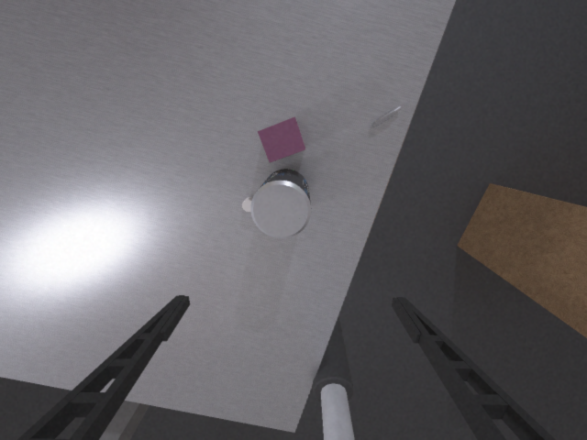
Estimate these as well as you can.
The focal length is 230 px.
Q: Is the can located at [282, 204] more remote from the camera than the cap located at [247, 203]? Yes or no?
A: No
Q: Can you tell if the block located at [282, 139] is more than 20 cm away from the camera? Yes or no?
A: Yes
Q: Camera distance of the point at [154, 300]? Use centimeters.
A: 47.1 cm
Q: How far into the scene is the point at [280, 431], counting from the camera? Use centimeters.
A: 203.1 cm
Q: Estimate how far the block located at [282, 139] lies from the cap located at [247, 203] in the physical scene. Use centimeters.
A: 12.4 cm
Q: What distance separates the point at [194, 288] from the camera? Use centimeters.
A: 45.7 cm
